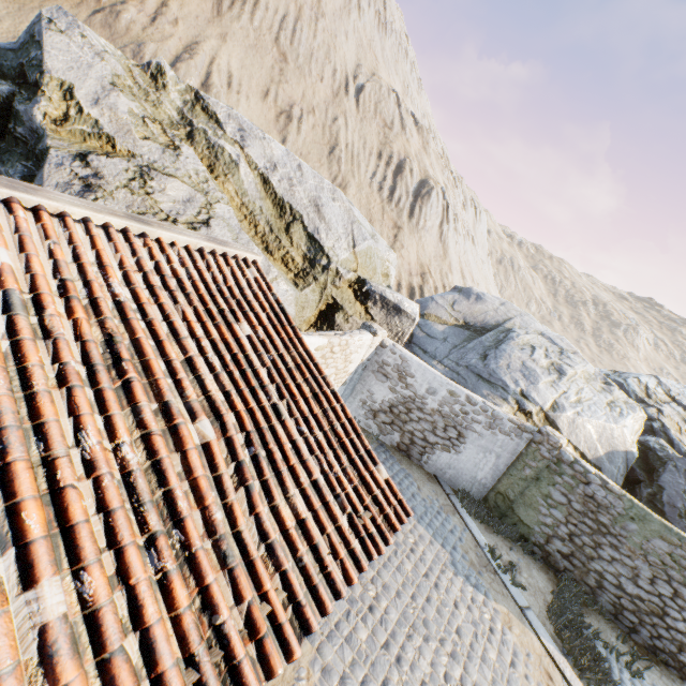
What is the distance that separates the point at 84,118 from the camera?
29.1 ft

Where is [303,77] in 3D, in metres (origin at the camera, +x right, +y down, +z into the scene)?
(-4.03, -27.36, 35.38)

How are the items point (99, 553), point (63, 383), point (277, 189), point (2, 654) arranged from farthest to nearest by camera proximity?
point (277, 189) > point (63, 383) > point (99, 553) > point (2, 654)

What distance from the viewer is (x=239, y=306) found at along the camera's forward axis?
14.2 ft

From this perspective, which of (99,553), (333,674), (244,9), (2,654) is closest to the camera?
(2,654)

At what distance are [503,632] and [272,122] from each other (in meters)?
36.1

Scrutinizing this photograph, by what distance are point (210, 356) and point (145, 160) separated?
8.55 m

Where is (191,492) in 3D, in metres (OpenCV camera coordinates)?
(-1.10, 1.09, 2.49)

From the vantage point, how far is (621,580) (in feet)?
29.0

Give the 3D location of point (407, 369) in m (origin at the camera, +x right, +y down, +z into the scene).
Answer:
(2.06, 0.83, 10.89)

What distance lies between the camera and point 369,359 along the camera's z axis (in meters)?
11.2

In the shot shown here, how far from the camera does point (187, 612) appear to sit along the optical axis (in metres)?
2.02

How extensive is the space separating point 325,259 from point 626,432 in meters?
11.8

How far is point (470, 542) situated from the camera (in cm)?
903

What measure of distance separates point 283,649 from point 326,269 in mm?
10039

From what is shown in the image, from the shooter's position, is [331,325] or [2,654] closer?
[2,654]

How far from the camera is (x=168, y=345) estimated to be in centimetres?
314

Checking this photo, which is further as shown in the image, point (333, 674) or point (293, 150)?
point (293, 150)

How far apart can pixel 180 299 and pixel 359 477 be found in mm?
2744

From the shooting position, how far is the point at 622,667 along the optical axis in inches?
304

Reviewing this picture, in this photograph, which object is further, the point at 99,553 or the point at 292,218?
the point at 292,218

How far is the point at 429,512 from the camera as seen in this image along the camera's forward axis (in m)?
9.34

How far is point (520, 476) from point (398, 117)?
46.6 meters
